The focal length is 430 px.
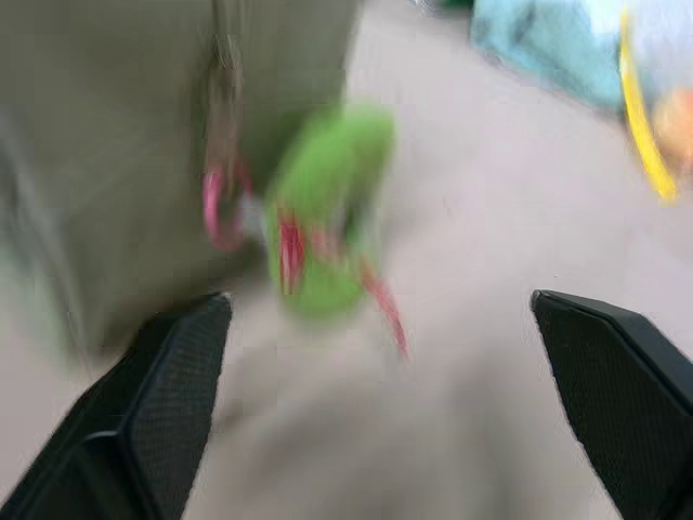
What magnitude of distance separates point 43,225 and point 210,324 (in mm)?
38

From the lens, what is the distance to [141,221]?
0.320ft

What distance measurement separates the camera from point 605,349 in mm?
74

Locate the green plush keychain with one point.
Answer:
[325, 217]

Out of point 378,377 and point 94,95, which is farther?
point 378,377

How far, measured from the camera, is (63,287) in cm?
9.5

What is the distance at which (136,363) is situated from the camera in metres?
0.066

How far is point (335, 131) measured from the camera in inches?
4.58

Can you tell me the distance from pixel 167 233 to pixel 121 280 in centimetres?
1.5

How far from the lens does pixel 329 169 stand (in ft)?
0.376

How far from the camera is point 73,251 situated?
8.9 centimetres

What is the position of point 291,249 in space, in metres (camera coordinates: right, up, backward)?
(-0.014, 0.003, -0.119)

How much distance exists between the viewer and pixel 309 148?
0.112m

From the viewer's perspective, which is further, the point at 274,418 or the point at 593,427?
the point at 274,418

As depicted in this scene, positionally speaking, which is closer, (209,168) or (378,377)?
(209,168)

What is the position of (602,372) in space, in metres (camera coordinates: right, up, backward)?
(0.046, -0.020, -0.075)
